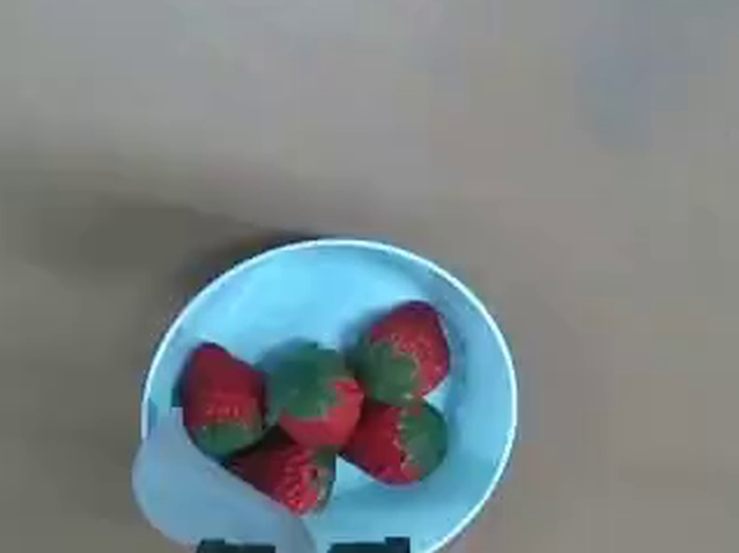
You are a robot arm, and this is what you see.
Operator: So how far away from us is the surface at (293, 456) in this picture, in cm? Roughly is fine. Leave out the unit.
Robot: 30
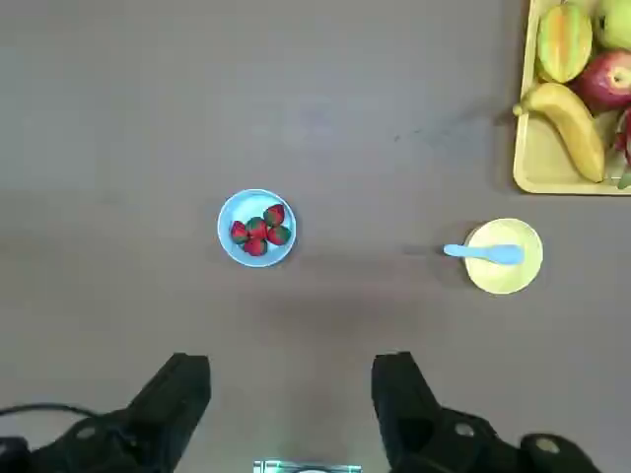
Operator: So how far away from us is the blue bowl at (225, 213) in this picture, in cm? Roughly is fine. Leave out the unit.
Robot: 58
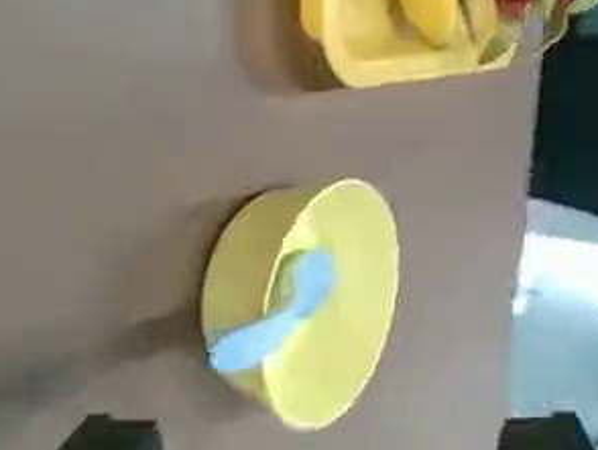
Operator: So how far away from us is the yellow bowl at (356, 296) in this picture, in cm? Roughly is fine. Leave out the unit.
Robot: 42
